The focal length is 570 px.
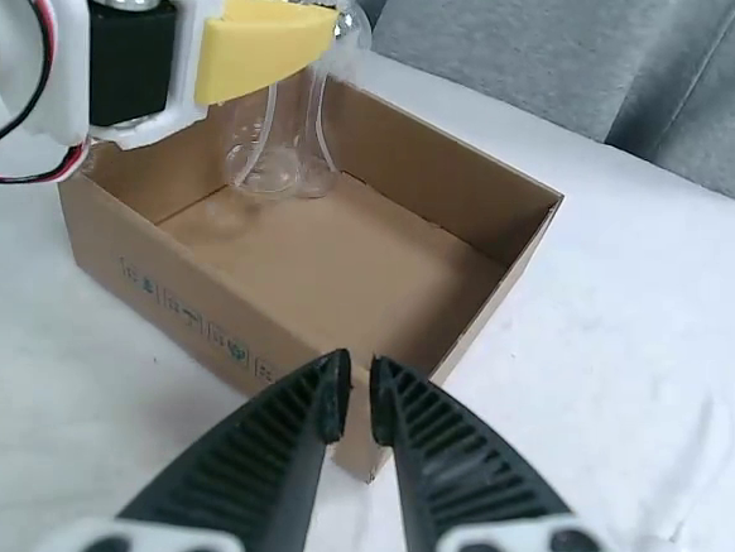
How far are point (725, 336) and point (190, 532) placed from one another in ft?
1.14

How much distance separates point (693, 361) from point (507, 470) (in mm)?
273

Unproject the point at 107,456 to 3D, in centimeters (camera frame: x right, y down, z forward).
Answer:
(-9.4, 6.5, 20.9)

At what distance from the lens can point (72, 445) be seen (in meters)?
0.21

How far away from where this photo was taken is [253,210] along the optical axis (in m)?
0.32

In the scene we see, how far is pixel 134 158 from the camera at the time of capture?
0.26 metres

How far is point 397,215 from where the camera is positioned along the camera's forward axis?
34.2 centimetres

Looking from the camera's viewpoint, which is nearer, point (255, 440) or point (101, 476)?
point (255, 440)

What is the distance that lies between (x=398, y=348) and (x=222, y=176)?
0.14 metres

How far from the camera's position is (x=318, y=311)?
284 millimetres

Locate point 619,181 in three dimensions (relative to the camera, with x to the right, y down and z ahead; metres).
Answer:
(0.189, -0.071, 0.424)

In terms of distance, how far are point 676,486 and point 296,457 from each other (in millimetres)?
226

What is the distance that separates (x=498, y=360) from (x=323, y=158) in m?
0.15

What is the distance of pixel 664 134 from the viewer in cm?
45.9

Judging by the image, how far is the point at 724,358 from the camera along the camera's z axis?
0.32 m

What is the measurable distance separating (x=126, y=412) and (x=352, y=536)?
98 mm

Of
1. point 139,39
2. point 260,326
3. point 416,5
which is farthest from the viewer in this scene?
point 416,5

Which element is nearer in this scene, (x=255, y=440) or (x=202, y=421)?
(x=255, y=440)

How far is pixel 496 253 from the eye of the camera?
326 mm

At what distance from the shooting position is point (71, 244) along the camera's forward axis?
10.01 inches

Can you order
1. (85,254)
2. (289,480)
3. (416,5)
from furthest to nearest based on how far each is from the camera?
(416,5) > (85,254) > (289,480)

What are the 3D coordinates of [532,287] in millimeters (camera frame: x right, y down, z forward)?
(96, 7, 327)

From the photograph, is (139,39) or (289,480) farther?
(139,39)
